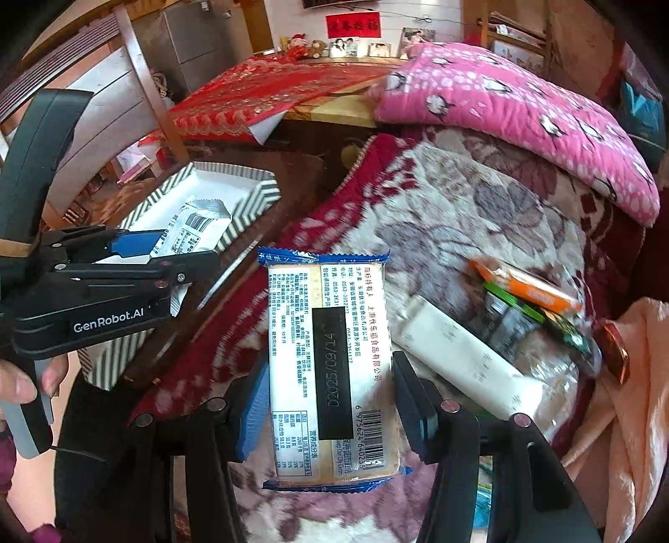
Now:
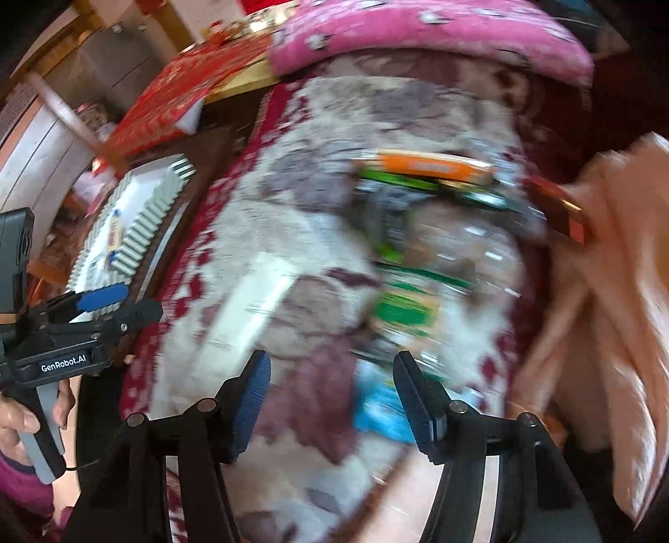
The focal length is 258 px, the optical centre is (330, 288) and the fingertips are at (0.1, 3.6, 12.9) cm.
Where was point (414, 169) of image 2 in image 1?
[529, 296]
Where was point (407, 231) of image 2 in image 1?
[517, 358]
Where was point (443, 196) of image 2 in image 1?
[544, 327]
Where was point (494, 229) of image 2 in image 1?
[571, 365]
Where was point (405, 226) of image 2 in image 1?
[517, 352]
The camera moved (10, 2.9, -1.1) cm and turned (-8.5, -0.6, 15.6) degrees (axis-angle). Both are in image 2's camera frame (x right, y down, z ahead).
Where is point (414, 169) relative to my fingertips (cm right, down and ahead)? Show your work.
Match in image 1: (529, 296)
Lens distortion: too large to triangulate
Depth ~ 18.0 cm
Right of the camera ~ 6.6 cm
Down from the camera ~ -9.4 cm
Offset = (right, down, depth) - fingertips = (6.6, -9.4, 18.0) - (0.1, 3.6, 12.9) = (6.5, -13.0, 5.1) cm
Would closing now pinch that exact spot? no
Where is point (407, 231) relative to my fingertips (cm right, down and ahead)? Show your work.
Match in image 1: (517, 358)
Lens distortion: too large to triangulate
Depth ~ 16.8 cm
Right of the camera ~ 5.2 cm
Down from the camera ~ -3.9 cm
Offset = (right, down, depth) - fingertips = (5.2, -3.9, 16.8) - (0.1, 3.6, 12.9) = (5.1, -7.5, 3.9) cm
Would closing now pinch that exact spot? no
